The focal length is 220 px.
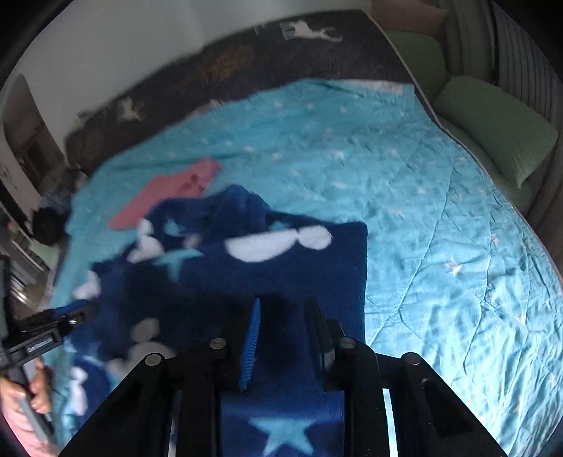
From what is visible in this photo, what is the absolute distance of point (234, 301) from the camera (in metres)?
0.149

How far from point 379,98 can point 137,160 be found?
2.879ft

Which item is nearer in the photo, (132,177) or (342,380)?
(342,380)

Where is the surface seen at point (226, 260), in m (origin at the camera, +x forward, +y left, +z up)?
(0.170, 0.045, -0.013)

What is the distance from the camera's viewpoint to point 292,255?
168mm

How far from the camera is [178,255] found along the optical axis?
17.9 cm

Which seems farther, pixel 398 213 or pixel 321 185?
pixel 321 185

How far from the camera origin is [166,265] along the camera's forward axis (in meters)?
0.175

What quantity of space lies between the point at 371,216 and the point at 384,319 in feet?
0.424

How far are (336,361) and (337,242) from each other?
0.114 metres

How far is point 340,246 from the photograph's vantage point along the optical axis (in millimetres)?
171

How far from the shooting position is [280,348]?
12.6 cm

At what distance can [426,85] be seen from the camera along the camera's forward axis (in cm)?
58.7

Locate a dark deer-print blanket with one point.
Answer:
(282,56)

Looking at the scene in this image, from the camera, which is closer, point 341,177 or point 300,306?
point 300,306

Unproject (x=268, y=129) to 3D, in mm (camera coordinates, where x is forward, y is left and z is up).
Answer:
(544, 41, 321)

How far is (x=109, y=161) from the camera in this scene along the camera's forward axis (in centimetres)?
74.2

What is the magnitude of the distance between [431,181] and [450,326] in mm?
252

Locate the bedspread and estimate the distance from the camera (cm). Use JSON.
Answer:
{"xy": [440, 211], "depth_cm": 24.8}
